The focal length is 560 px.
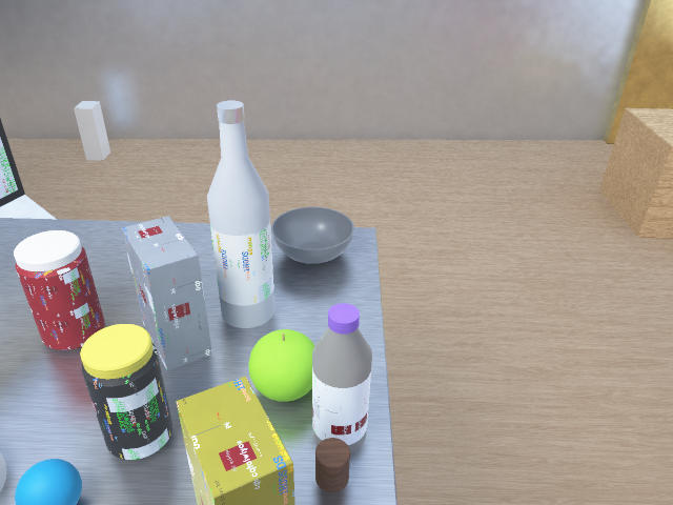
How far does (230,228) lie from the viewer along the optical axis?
67.8 cm

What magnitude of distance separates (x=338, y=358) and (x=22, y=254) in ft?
1.328

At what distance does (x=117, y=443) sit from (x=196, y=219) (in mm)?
2014

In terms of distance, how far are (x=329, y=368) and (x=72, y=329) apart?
0.368 m

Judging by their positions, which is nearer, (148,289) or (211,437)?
(211,437)

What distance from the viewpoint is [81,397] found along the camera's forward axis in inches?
25.97

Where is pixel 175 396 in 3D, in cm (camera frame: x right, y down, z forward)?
(-19.2, 17.1, 66.4)

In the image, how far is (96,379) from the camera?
52.5 centimetres

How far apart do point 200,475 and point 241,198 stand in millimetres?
335

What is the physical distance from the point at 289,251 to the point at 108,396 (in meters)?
0.383

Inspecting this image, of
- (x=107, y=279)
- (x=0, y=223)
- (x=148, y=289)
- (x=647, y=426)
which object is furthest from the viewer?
(x=647, y=426)

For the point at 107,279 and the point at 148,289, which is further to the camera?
the point at 107,279

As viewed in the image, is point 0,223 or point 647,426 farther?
point 647,426

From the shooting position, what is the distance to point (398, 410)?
5.336ft

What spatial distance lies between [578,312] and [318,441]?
5.483 ft

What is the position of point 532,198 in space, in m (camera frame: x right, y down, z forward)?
(0.967, -0.267, 2.745)

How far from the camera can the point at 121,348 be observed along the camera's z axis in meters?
0.536

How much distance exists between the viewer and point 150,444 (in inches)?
22.90

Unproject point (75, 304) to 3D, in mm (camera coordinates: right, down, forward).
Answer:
(-324, 64, 690)

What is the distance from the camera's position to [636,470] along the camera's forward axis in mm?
1475

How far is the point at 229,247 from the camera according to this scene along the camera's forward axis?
69.4 centimetres

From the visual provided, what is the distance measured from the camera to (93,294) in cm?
71.5

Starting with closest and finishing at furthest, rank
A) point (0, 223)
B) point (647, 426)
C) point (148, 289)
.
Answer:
point (148, 289) → point (0, 223) → point (647, 426)
